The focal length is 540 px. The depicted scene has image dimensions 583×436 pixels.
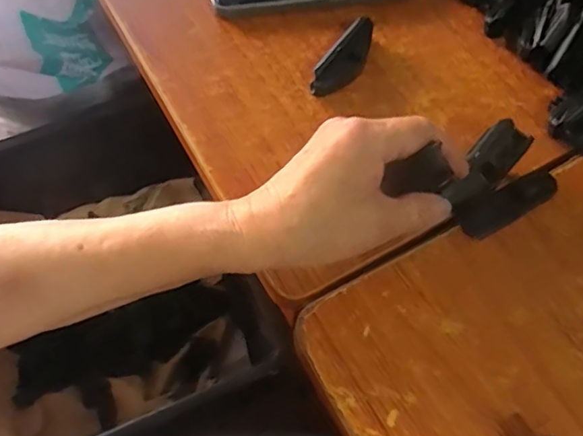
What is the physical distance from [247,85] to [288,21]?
2.75 inches

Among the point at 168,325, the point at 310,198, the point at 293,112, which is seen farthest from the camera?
the point at 168,325

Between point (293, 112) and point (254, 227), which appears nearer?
point (254, 227)

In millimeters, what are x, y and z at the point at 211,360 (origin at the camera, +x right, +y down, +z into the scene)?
(-128, 228, 861)

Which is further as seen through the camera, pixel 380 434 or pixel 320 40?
pixel 320 40

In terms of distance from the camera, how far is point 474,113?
1.343ft

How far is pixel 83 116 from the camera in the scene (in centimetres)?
73.8

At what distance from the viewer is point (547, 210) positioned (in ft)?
1.235

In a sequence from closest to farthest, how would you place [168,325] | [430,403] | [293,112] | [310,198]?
[310,198], [430,403], [293,112], [168,325]

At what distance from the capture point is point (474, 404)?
31.6cm

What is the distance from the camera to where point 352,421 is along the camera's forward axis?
1.025 feet

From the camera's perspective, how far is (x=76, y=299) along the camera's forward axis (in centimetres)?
31.1

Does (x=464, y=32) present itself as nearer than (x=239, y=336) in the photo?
Yes

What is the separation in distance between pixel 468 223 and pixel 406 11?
0.191 meters

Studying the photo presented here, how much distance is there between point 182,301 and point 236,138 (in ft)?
1.782

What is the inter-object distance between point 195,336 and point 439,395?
2.004ft

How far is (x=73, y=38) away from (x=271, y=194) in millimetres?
585

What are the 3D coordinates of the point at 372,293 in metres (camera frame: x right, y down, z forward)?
(0.051, 0.048, 0.341)

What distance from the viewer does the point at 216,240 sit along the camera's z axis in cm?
28.7

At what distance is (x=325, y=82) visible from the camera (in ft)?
1.305

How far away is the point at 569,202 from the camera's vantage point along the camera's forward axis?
380 mm

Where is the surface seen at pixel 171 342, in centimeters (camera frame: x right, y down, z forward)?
(-19.2, 20.0, 86.4)

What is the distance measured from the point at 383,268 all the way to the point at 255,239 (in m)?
0.104
